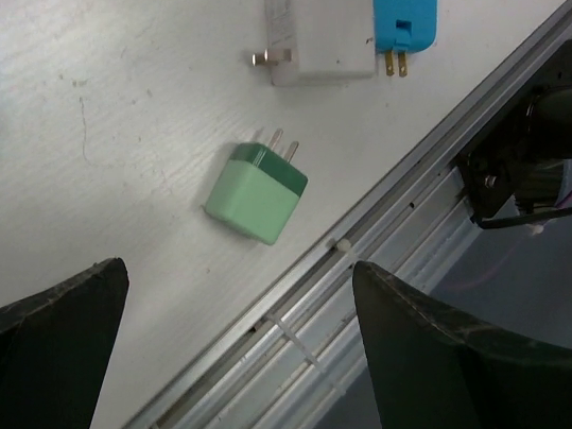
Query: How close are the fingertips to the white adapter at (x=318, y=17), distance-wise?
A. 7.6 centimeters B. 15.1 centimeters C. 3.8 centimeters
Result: B. 15.1 centimeters
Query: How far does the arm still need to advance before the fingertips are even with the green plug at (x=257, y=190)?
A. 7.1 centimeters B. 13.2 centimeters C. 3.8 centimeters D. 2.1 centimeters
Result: A. 7.1 centimeters
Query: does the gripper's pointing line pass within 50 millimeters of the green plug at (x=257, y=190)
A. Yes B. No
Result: A. Yes
